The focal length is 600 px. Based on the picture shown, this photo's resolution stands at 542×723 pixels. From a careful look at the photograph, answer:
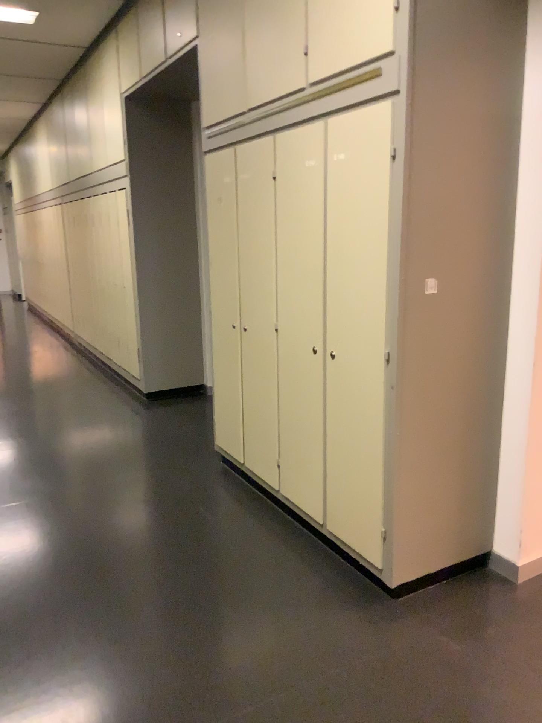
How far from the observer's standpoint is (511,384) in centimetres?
235

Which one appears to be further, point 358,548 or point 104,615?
point 358,548

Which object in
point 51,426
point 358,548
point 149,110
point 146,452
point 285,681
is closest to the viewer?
point 285,681

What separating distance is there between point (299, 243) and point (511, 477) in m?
1.30

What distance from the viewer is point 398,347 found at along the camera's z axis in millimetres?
2092

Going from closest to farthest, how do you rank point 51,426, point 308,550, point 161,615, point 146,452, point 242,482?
1. point 161,615
2. point 308,550
3. point 242,482
4. point 146,452
5. point 51,426

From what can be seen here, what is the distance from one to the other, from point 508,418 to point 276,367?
1048mm

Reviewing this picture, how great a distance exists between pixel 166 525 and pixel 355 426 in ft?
3.88

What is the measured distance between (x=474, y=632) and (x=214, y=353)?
6.22 ft

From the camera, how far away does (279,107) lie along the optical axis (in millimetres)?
2566

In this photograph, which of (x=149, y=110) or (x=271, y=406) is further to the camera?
(x=149, y=110)

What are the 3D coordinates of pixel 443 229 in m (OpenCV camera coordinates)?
(0.61, -0.44, 2.10)

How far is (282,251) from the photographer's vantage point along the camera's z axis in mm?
2684

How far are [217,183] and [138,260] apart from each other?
6.29ft

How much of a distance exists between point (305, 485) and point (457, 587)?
2.51 ft

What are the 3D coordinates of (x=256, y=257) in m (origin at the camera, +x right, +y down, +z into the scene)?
(-0.06, -0.47, 2.91)

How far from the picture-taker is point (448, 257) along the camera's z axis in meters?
2.13

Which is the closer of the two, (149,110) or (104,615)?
(104,615)

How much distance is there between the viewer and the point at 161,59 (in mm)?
3789

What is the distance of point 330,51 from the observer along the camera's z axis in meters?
2.25

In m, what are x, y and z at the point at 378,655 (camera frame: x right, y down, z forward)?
(0.37, 1.02, 2.03)

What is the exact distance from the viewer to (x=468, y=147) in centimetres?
209

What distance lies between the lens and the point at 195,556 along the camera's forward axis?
2.66 metres
